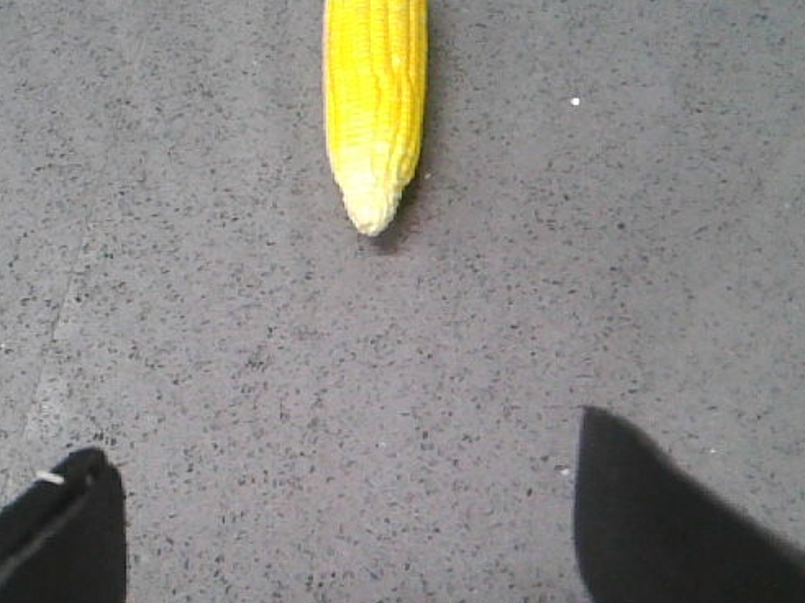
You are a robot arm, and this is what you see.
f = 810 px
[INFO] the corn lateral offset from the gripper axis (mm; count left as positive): -11
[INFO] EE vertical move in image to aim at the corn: up
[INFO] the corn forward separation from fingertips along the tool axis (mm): 291
